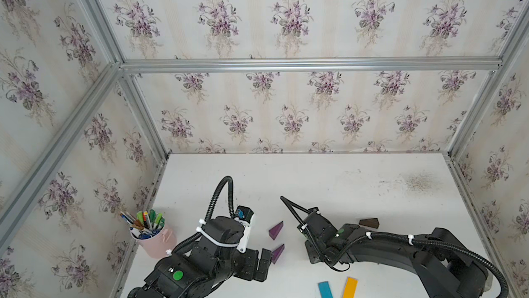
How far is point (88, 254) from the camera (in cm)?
82.4
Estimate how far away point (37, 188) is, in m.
0.627
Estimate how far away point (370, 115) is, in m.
1.152
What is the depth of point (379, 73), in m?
1.032
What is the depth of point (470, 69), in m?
1.014
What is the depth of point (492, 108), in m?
1.053
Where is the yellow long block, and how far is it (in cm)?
(348, 295), 86.9 cm
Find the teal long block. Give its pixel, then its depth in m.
(324, 288), 0.867 m
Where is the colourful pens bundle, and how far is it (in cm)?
(148, 224), 89.9 cm
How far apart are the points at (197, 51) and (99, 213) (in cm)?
56.2
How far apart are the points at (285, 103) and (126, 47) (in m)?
0.515
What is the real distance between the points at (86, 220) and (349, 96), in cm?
89.5
